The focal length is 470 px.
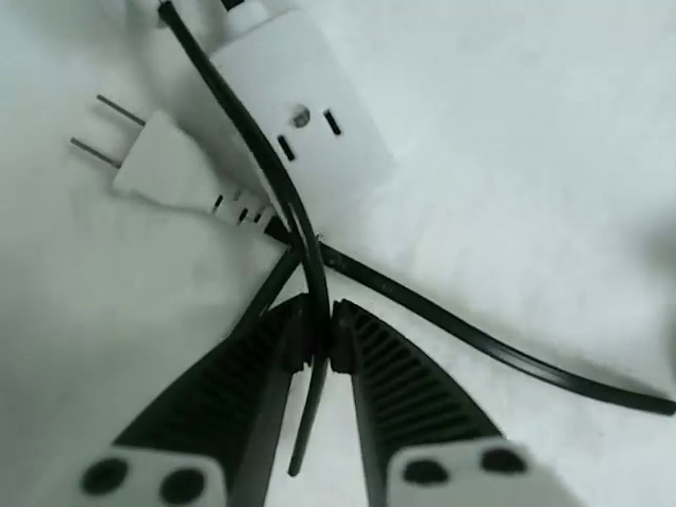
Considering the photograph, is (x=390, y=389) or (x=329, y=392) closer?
(x=390, y=389)

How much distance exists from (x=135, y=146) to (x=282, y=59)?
46mm

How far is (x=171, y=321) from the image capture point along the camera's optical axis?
5.23 inches

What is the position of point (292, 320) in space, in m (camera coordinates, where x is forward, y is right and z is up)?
(0.118, -0.014, -0.017)

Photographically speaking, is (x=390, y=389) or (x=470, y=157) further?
(x=470, y=157)

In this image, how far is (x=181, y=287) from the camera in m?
0.132

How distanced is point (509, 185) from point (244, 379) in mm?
86

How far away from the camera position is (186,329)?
0.437ft

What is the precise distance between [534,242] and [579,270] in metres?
0.015

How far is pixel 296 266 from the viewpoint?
0.430ft

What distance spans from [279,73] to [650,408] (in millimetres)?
136

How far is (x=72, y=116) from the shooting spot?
0.128m

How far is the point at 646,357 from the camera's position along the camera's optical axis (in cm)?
13.7

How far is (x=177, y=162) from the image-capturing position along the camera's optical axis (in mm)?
128

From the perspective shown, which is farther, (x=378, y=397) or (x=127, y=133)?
(x=127, y=133)

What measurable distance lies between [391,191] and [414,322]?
0.037 metres

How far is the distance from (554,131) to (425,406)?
3.32 inches

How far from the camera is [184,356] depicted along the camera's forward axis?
0.134 m

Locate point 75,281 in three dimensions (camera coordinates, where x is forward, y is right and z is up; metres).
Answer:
(0.131, -0.075, -0.008)

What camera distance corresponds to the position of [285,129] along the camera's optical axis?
118 mm

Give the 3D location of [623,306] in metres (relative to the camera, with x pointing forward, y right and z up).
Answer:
(0.135, 0.078, -0.015)
